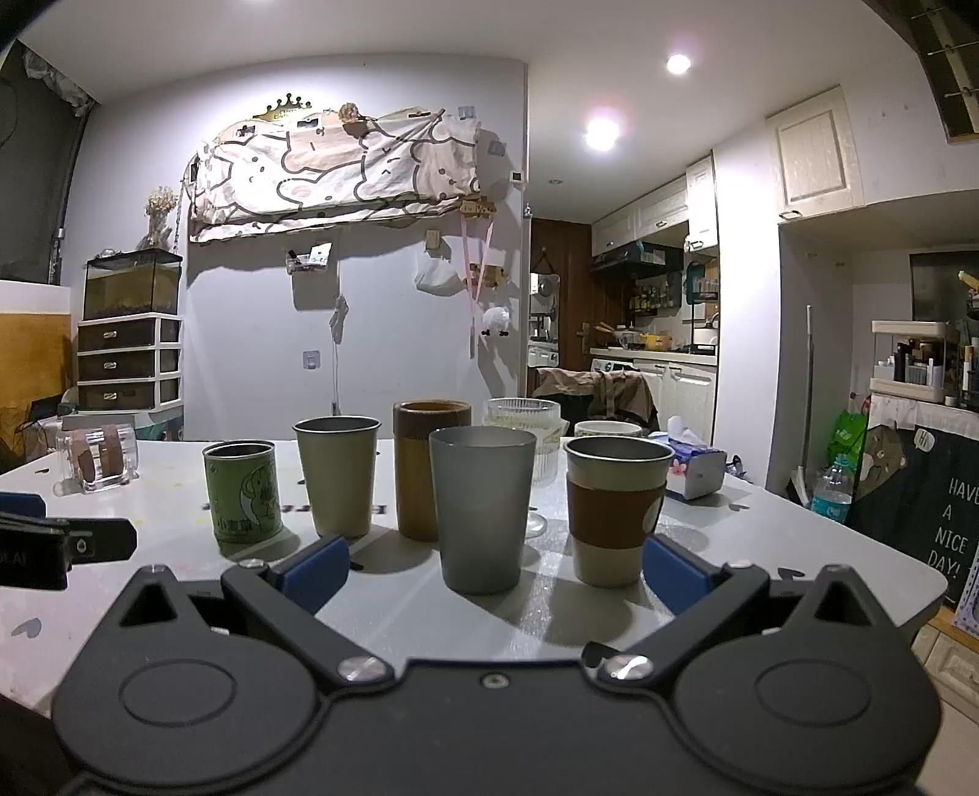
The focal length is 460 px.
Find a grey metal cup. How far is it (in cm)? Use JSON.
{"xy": [481, 465], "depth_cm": 30.0}
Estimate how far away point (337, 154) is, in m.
1.23
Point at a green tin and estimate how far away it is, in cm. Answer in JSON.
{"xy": [239, 471], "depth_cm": 36.5}
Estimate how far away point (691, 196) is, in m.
2.12
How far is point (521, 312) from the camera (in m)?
1.46
